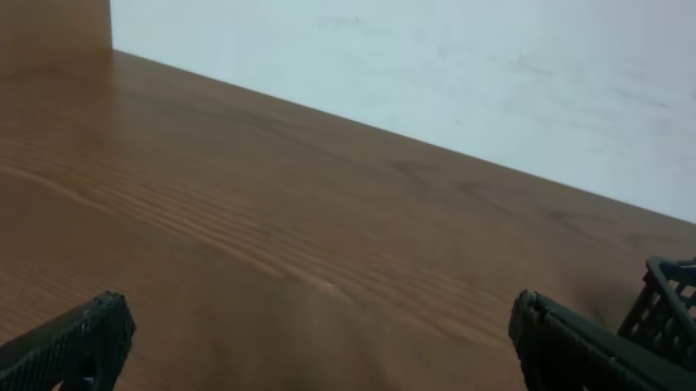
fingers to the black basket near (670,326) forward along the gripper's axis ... 13 centimetres.
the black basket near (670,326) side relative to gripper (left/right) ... Right.
